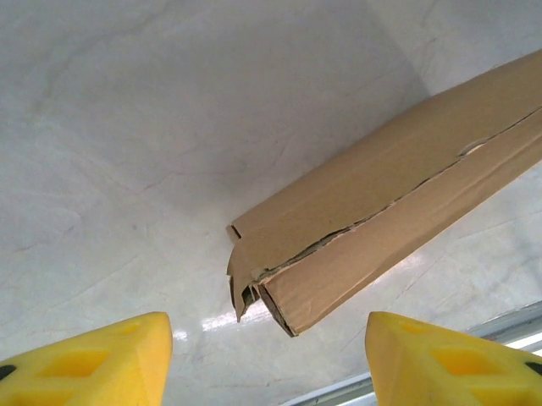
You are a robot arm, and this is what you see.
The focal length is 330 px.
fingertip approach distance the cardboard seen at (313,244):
0.024 metres.
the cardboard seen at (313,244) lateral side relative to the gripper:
Right.
